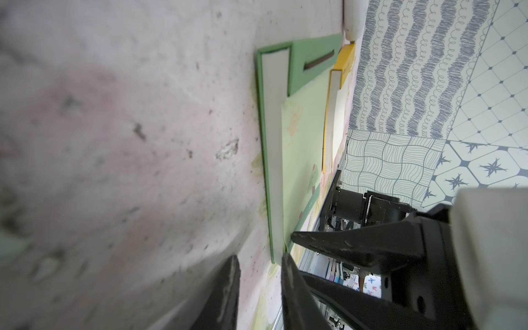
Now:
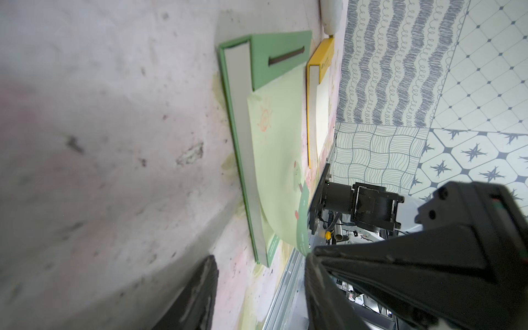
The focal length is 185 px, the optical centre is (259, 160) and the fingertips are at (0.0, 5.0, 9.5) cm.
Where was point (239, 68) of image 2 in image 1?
[276, 74]
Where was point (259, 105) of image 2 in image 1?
[290, 110]
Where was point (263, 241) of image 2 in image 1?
[280, 243]
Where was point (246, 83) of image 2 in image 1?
[282, 88]
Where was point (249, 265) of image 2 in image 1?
[265, 265]
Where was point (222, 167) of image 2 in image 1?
[252, 165]
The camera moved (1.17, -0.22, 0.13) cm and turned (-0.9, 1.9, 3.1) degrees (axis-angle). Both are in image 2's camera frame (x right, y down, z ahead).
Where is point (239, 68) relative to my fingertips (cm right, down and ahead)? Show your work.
In image 1: (276, 74)
Lens distortion: small
Corrected for the turn = (276, 74) rotated by (0.9, -1.9, -3.1) degrees = (265, 70)
Shift in x = 265 − 239 = 26 px
Pixels from centre = 265 − 259 = 6 px
Depth = (focal length × move right − pixels from centre × move ahead) / shift = (185 × 1.17 − 6 × 0.13) / 26 = (216.45 − 0.78) / 26 = 215.67 / 26 = 8.3 cm
Right of the camera ≈ -0.9 cm
Down from the camera ≈ -3.9 cm
From the fingertips = (right, down, depth) − fingertips = (-0.9, -3.9, 8.3) − (0.0, 5.0, 9.5) = (-0.9, -8.9, -1.2) cm
Would closing now pinch that exact spot? no
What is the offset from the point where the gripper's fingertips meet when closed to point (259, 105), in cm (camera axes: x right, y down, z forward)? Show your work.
In image 1: (290, 110)
Lens distortion: small
Corrected for the turn = (290, 110) rotated by (0.9, -1.9, -3.1) degrees = (281, 106)
Shift in x = 281 − 259 = 22 px
Pixels from centre = 281 − 259 = 22 px
Depth = (focal length × move right − pixels from centre × move ahead) / shift = (185 × 1.17 − 22 × 0.13) / 22 = (216.45 − 2.86) / 22 = 213.59 / 22 = 9.7 cm
Right of the camera ≈ 0.0 cm
Down from the camera ≈ -2.7 cm
From the fingertips = (right, down, depth) − fingertips = (0.0, -2.7, 9.7) − (0.0, 5.0, 9.5) = (0.0, -7.7, 0.2) cm
Would closing now pinch that exact spot? no
